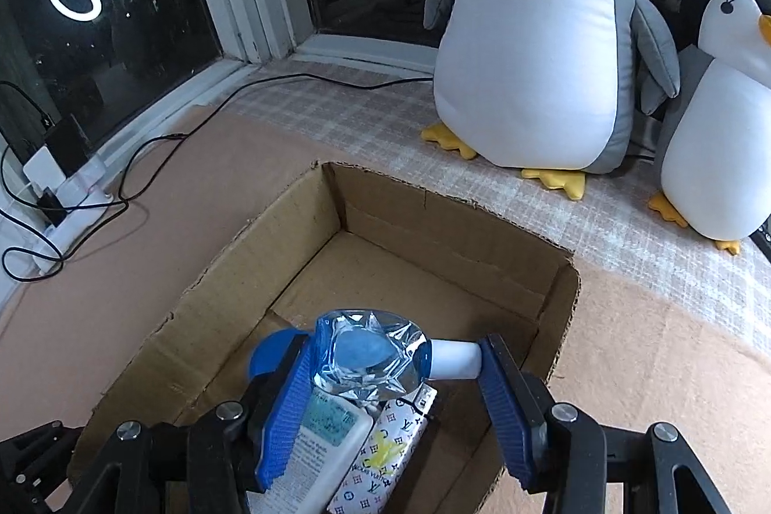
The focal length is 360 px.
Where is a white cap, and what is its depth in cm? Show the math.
Location: (455, 360)
Endpoints: (454, 380), (457, 340)
Span in the image = sqrt((457 - 454)^2 + (380 - 340)^2) = 40 px
Real span ≈ 1.3 cm
Depth = focal length * real span / span in the image = 360 * 1.3 / 40 = 11.7 cm
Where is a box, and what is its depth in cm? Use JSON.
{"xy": [440, 217], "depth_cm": 20.0}
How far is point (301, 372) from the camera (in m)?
0.100
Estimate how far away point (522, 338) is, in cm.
19.8
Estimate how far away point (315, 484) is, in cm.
13.8
